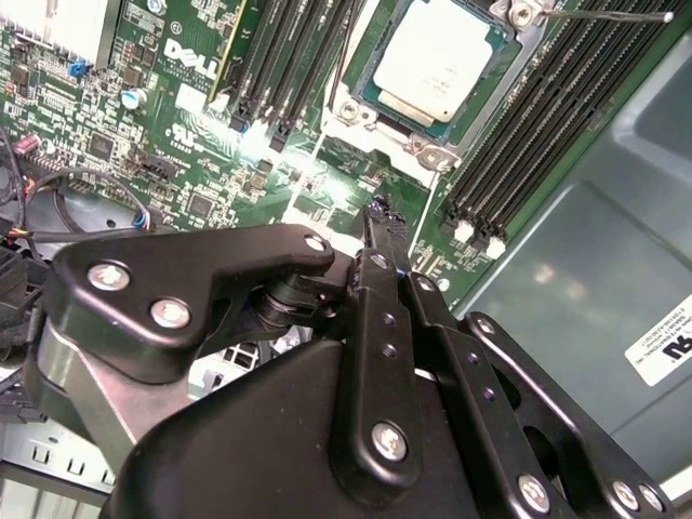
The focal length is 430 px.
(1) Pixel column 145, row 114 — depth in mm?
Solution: 214 millimetres
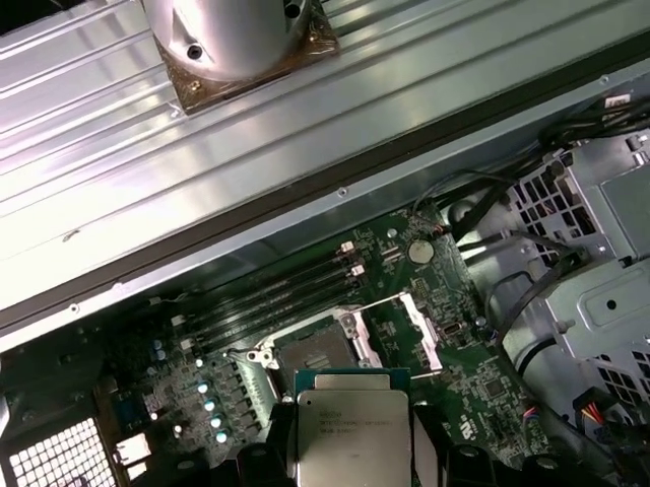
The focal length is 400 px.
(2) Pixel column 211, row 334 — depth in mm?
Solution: 329 millimetres
